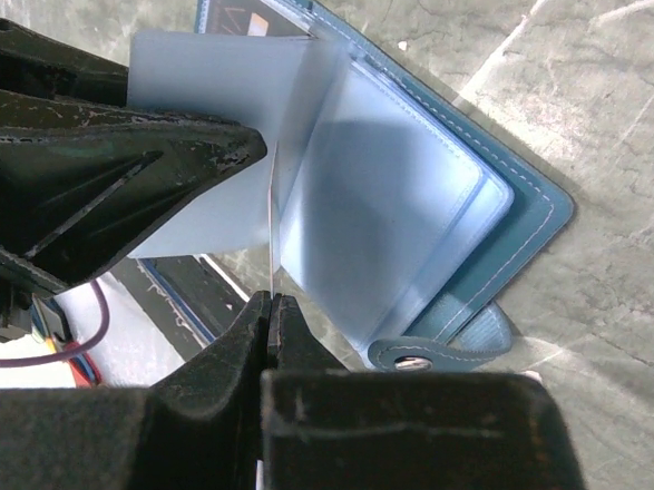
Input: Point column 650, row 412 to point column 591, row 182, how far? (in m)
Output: Roughly 0.062 m
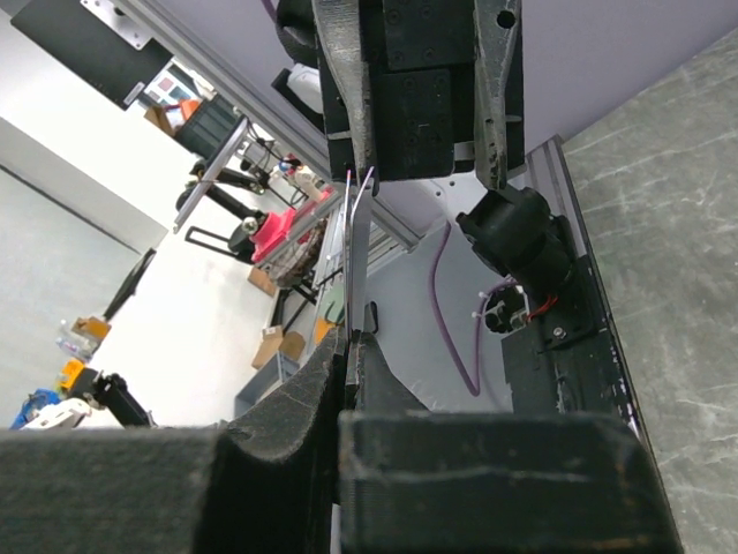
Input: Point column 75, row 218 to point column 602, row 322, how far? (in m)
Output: Roughly 3.368 m
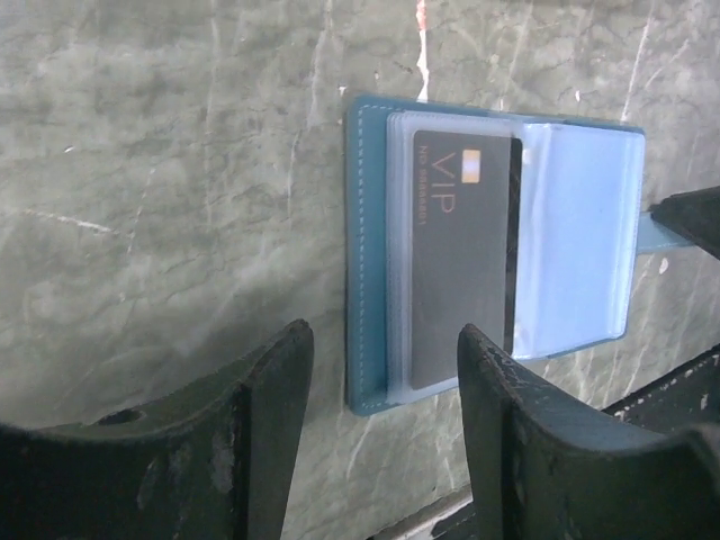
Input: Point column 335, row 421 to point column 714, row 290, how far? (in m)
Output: Roughly 0.287 m
